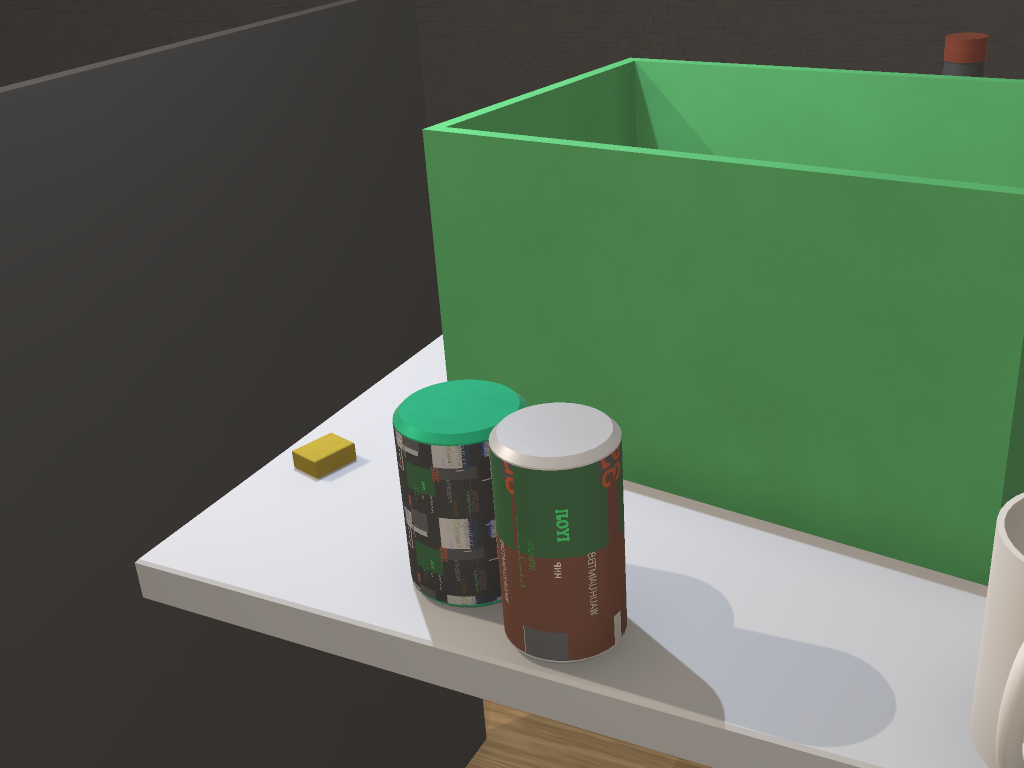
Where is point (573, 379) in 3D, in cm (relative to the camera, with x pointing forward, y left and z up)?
(75.9, -4.0, 0.3)

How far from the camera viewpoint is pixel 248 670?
49.61 inches

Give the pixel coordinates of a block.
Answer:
(324, 455)

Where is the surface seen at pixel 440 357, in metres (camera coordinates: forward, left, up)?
(0.967, 0.060, 0.022)

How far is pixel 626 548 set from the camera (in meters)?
0.693

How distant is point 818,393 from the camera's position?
0.653 m

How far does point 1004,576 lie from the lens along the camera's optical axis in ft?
1.583

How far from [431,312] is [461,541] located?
2.928 ft

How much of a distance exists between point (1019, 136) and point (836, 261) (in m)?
0.251

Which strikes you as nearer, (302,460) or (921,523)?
(921,523)

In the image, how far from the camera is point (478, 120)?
0.782 metres

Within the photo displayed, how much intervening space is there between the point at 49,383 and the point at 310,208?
0.375 metres

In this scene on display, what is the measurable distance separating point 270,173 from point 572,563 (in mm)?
729

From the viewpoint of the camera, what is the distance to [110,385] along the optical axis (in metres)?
1.023

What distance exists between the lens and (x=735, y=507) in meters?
0.719

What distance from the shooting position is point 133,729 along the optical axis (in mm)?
1112

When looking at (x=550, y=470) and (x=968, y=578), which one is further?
(x=968, y=578)

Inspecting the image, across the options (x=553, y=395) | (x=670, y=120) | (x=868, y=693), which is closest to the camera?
(x=868, y=693)
